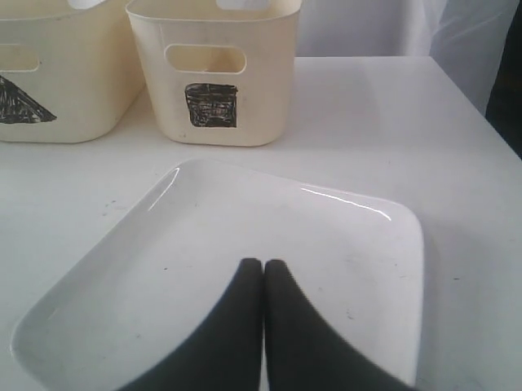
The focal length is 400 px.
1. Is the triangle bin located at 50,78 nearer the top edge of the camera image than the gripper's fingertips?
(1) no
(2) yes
2
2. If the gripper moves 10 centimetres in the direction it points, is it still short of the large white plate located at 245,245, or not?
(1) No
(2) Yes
2
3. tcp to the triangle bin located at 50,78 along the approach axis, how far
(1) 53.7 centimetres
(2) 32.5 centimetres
2
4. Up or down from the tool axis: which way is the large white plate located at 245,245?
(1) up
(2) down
2
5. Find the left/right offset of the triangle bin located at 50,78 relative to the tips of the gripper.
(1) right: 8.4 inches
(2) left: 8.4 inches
2
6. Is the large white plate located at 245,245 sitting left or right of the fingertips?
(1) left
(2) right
1
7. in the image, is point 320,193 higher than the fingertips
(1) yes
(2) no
1
